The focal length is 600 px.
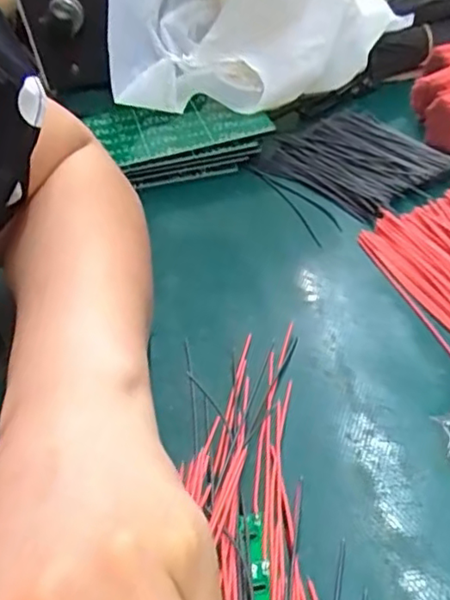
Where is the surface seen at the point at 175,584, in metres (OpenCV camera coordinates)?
(-0.012, 0.069, 0.142)

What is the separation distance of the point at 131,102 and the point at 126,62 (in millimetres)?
31

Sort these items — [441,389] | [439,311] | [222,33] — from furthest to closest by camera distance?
1. [222,33]
2. [439,311]
3. [441,389]

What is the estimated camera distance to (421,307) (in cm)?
31.6

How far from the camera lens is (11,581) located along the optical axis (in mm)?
133

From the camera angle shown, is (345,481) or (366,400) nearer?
(345,481)

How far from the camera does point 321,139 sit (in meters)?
0.460

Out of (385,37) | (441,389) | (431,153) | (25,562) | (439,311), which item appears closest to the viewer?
(25,562)

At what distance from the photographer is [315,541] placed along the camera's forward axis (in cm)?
21.7

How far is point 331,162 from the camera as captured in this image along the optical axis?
0.440 metres

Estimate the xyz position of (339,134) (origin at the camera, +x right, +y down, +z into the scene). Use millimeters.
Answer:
(87, -123, 457)

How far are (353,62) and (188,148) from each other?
0.175 m

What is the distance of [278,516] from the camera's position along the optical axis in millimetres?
226

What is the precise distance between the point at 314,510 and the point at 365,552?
0.083ft

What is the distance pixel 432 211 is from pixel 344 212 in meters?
0.056

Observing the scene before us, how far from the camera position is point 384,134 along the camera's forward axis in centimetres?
44.7

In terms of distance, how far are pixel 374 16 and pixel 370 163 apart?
16.2cm

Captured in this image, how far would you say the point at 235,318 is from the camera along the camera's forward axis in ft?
1.098

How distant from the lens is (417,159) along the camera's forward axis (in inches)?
16.28

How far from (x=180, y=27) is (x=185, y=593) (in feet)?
1.512

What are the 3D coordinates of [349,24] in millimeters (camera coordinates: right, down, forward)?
(98, -213, 480)

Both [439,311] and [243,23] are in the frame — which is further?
[243,23]

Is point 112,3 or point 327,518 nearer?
point 327,518
